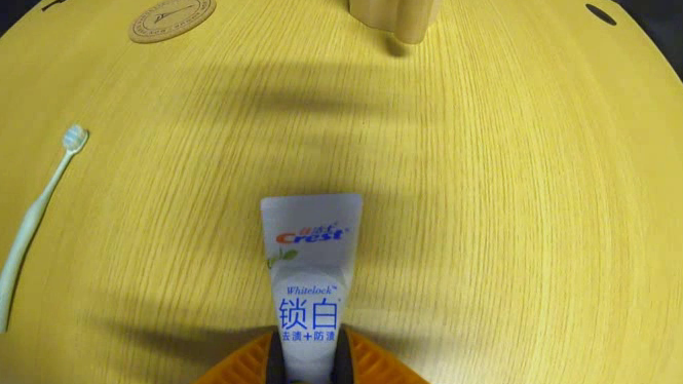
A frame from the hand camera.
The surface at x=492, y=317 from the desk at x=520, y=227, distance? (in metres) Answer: 0.058
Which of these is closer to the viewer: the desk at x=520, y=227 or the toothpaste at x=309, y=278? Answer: toothpaste
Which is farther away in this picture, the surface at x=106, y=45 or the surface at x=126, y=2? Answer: surface at x=126, y=2
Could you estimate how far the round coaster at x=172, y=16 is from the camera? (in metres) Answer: 0.249
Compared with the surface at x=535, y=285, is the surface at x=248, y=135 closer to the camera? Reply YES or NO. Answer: NO
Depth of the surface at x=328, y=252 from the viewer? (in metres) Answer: 0.140
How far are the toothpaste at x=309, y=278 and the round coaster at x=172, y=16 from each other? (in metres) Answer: 0.302
